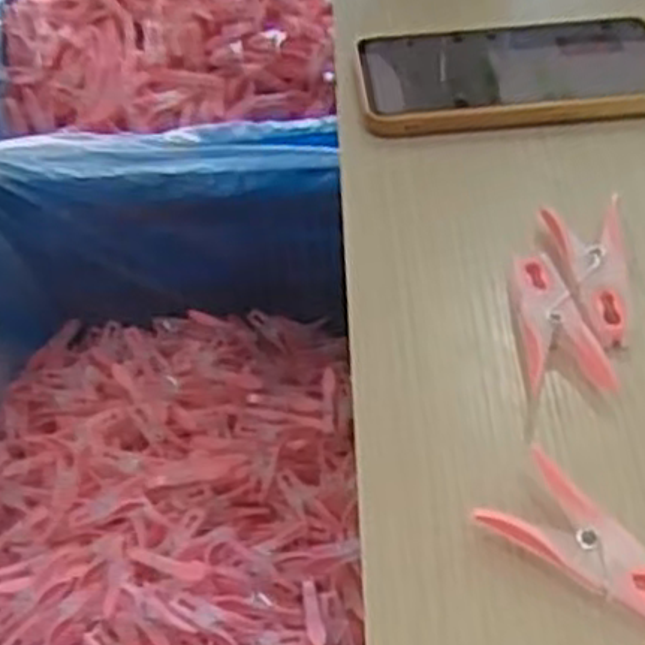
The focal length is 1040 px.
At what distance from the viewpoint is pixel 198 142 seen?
1047 mm

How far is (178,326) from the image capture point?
43.93 inches

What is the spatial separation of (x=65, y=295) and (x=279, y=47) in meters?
0.360

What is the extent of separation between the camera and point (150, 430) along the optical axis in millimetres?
1011

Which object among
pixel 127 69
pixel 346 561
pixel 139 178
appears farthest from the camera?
pixel 127 69

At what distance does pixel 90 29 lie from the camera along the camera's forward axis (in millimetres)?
1184

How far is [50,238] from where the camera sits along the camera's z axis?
109.1 centimetres

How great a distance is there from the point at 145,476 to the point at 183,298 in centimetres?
25.2

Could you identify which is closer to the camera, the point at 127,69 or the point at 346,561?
the point at 346,561

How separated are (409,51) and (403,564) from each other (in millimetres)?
293

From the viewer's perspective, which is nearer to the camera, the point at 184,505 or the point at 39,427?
the point at 184,505

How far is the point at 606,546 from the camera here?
338 mm

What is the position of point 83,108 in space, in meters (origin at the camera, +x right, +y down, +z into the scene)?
(-0.261, -0.233, 1.168)

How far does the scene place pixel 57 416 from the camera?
103.7 cm

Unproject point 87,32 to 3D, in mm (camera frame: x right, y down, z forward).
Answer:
(-259, -319, 1187)

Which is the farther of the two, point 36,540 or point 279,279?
point 279,279

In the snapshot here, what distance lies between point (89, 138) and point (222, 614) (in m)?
0.499

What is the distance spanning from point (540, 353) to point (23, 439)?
2.389ft

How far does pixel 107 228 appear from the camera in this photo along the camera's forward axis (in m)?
1.071

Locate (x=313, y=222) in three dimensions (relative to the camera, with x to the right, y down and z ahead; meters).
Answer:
(-0.009, -0.098, 1.037)

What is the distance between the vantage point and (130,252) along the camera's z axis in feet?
3.589

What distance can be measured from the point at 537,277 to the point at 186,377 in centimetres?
66.6

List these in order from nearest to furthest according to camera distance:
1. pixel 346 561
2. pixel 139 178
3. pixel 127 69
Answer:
pixel 346 561 < pixel 139 178 < pixel 127 69
